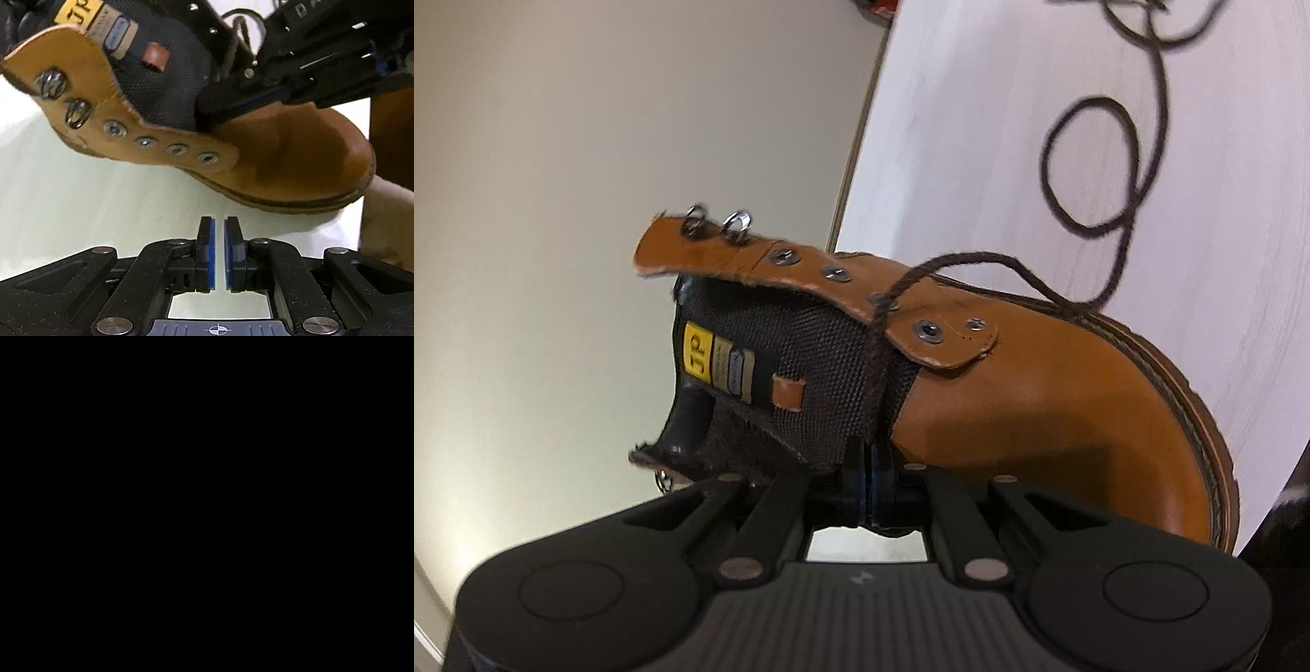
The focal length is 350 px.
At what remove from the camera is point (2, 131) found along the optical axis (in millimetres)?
323

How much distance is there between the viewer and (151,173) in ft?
1.035

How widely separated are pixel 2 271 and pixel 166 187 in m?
0.177

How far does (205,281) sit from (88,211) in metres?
0.229

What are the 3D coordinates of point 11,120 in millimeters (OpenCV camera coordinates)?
(-209, -47, 329)

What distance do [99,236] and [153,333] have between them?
24.8 centimetres

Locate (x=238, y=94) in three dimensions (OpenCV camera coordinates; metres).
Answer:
(0.017, -0.040, 0.191)

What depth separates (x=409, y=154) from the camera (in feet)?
3.348

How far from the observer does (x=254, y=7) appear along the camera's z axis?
417mm

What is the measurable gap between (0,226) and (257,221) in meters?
0.239

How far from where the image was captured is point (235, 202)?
0.987 ft

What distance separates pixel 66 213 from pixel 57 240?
0.027m

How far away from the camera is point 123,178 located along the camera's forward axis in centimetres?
31.4

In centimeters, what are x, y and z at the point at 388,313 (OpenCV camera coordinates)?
(3.8, 3.2, 6.2)

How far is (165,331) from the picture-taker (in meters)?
0.064

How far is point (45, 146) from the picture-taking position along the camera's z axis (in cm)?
32.5

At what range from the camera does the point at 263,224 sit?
11.62 inches
